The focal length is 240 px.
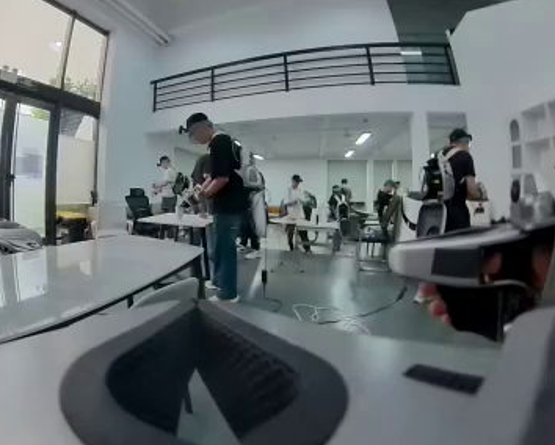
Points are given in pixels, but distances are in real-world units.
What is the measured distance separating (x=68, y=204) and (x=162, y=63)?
13.445ft

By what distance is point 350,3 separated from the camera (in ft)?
12.589

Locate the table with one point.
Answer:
[60,274]

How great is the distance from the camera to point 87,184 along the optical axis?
11.198 feet

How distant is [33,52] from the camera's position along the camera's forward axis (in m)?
1.766

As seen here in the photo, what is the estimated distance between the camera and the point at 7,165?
5.994 feet

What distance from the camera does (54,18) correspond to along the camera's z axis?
1.898 meters

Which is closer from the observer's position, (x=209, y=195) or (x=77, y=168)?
(x=209, y=195)

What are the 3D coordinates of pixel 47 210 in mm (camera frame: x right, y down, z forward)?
(-3612, -60, 2620)

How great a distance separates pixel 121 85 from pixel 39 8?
2.227m

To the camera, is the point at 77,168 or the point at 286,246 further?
the point at 286,246

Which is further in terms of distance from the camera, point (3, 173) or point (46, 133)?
point (46, 133)

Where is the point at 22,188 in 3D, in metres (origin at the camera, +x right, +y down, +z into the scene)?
(-3.704, -0.376, 2.146)

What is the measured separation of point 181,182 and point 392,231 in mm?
3697

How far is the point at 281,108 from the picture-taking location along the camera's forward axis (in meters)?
4.110

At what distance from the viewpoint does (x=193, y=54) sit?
170.32 inches

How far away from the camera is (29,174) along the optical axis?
2.209m

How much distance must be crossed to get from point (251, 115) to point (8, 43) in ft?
14.486
